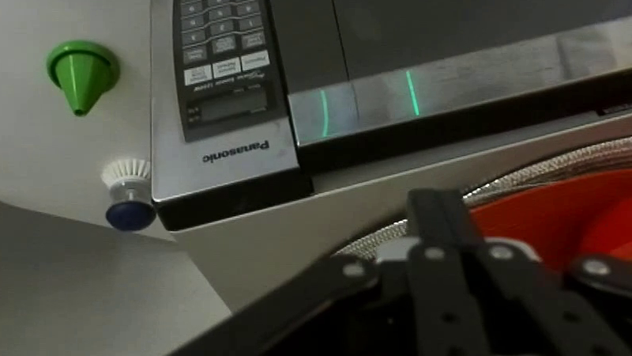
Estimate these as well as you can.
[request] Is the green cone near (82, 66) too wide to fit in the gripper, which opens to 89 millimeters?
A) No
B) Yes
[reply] A
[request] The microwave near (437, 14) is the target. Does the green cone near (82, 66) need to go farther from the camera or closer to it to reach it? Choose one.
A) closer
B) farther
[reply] A
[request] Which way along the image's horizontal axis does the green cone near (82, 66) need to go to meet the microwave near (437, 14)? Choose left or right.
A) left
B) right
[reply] B
